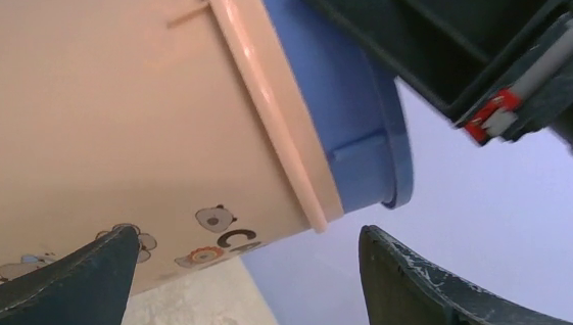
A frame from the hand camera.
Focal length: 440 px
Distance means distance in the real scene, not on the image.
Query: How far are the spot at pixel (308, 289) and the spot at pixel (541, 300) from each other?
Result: Best guess: 31.2 centimetres.
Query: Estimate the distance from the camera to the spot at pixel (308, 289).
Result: That's 66.9 centimetres.
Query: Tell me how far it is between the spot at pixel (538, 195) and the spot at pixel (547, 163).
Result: roughly 4.2 centimetres
